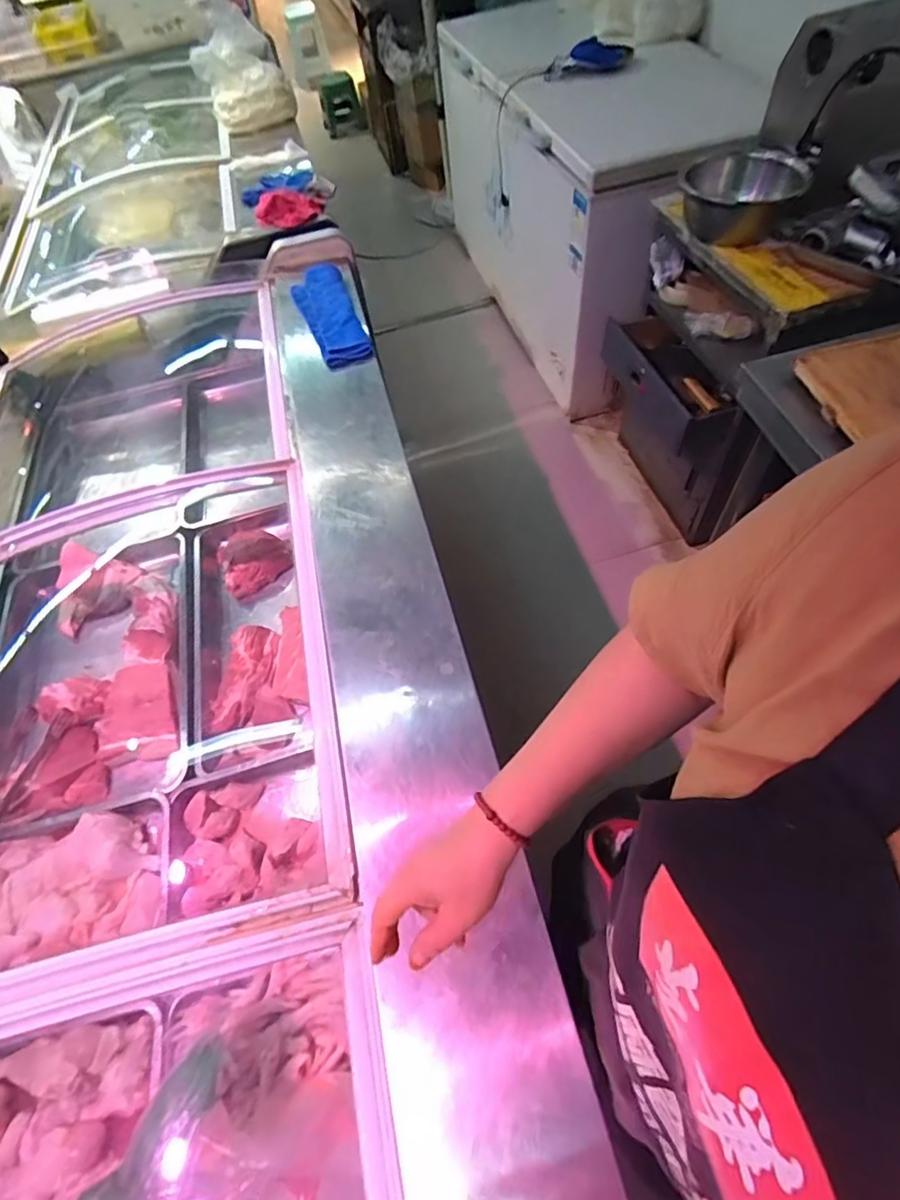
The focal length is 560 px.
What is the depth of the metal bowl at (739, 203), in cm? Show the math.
Endpoints: (681, 180), (812, 180)
Actual span ≈ 31.4 cm
Span in pixels = 812 - 681 = 131 px
Depth = focal length × actual span / span in pixels = 560 × 31.4 / 131 = 134.2 cm
